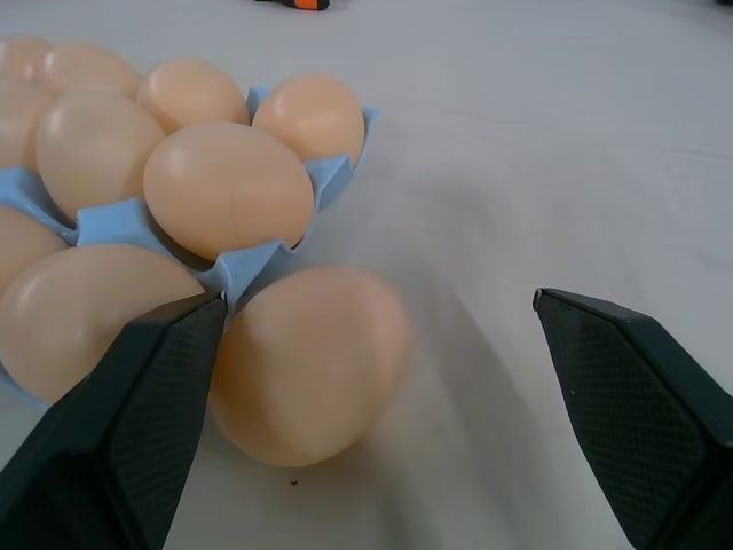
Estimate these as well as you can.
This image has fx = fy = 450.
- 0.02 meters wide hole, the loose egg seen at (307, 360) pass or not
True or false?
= False.
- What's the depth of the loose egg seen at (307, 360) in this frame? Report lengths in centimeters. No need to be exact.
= 9
